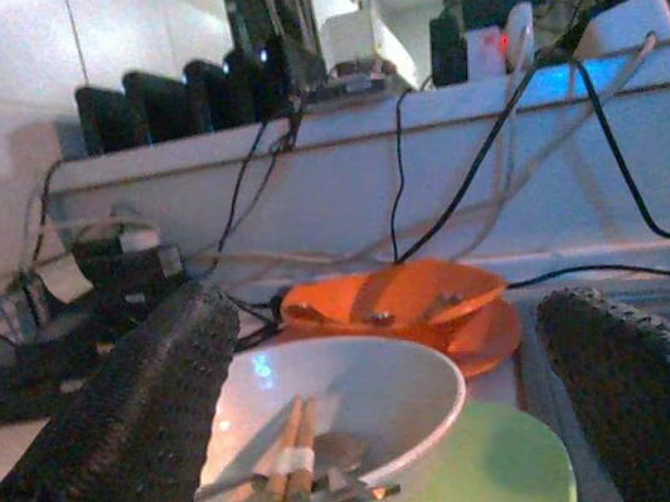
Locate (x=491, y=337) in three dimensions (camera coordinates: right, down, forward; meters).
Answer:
(0.134, 0.074, 0.425)

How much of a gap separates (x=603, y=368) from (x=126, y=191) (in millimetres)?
726

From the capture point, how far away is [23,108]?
0.73 meters

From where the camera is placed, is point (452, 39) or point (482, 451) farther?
point (452, 39)

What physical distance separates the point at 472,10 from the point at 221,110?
0.35 m

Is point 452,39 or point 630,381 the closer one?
point 630,381

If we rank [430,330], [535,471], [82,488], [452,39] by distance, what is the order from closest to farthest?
1. [82,488]
2. [535,471]
3. [430,330]
4. [452,39]

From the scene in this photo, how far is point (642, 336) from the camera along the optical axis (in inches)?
2.69

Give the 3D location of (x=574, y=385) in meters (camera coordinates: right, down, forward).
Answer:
(0.042, 0.024, 0.086)

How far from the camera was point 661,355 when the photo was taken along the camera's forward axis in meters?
0.06

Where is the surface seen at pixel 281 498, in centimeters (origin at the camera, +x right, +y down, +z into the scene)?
(-1.8, 8.1, 16.4)

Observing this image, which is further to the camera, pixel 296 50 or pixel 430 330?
pixel 296 50

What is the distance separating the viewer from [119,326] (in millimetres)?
600

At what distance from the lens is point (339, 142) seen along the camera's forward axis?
59.4 cm

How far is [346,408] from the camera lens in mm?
276

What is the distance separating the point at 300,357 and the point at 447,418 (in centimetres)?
13.6

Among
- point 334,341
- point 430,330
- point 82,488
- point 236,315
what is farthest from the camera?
point 430,330

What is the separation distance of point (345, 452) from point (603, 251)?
41.8 centimetres

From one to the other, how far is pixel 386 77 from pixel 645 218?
28.6 centimetres

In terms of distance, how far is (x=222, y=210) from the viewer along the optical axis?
0.67m

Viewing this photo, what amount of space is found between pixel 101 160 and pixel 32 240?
0.14m

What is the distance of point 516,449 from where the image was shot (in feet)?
0.83

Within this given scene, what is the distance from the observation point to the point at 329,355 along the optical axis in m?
0.30
